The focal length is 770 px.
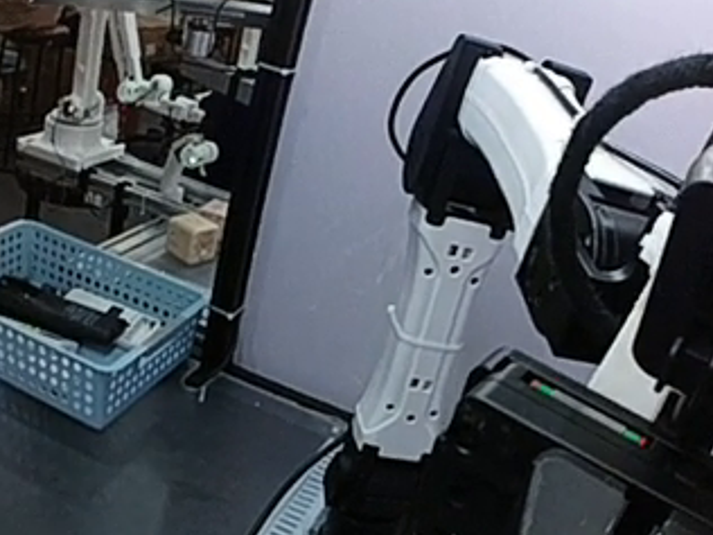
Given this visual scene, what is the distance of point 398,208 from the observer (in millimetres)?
790

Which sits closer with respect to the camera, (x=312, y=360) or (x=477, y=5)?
(x=477, y=5)

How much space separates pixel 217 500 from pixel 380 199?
0.339 metres

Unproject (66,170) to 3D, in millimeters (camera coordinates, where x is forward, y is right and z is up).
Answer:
(1288, -508, 174)

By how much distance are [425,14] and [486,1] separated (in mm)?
60

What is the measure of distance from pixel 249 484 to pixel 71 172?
778 millimetres

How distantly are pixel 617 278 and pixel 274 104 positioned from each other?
57.2cm

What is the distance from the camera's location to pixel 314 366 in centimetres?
87.8

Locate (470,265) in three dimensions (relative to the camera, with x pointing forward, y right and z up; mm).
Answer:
(537, 80, 2)

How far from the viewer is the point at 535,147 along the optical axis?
37.1cm

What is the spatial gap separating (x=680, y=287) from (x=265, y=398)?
2.575ft

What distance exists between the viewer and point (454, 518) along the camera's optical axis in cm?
18.0

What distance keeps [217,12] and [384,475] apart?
63.5 cm

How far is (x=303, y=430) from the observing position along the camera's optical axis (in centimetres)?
83.5

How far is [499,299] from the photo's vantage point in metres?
0.774

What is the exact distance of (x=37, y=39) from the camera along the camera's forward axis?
3074 millimetres

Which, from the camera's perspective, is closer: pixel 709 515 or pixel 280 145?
pixel 709 515

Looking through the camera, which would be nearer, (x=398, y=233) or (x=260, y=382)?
(x=398, y=233)

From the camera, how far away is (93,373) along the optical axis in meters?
0.717

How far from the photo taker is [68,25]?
3.081 m

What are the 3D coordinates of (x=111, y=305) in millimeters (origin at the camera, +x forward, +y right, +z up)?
(915, -300, -44)

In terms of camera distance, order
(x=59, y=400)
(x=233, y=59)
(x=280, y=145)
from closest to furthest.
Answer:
1. (x=59, y=400)
2. (x=280, y=145)
3. (x=233, y=59)

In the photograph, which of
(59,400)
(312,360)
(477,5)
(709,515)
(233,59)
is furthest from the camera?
(233,59)
